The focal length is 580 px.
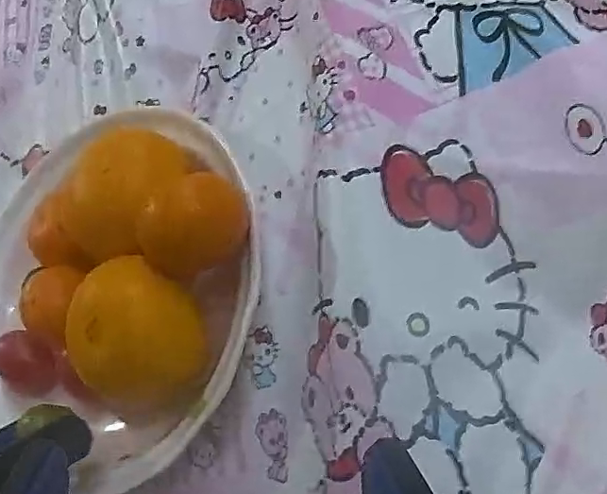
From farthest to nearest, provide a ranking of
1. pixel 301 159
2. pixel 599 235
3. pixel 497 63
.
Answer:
1. pixel 301 159
2. pixel 497 63
3. pixel 599 235

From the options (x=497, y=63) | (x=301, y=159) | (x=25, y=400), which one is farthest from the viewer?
(x=25, y=400)

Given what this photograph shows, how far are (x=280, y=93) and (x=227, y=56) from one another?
1.83 inches

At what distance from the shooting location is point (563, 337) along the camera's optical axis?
17.9 centimetres

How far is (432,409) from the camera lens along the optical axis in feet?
0.598

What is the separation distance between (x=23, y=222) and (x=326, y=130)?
0.199 meters

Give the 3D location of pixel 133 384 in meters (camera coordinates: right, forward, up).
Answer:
(-0.065, 0.213, -0.053)

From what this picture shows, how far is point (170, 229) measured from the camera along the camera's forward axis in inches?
8.45

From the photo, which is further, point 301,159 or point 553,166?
point 301,159

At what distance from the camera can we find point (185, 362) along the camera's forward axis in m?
0.217

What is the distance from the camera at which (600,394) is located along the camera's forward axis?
0.538 feet

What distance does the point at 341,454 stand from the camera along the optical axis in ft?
0.609

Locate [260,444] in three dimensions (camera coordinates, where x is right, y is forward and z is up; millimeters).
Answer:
(-16, 216, -76)

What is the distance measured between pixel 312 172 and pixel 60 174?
0.163 meters

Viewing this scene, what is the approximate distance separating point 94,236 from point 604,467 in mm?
220

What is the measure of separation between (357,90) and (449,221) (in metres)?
0.064

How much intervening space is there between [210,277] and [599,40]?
181mm

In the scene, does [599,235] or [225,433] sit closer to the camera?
[599,235]

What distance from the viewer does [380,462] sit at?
0.348 ft

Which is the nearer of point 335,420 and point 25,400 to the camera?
point 335,420

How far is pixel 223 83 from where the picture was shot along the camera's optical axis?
0.934 feet

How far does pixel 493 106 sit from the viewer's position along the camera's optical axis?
0.205 metres

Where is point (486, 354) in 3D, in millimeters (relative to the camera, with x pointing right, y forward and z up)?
(62, 185, -34)
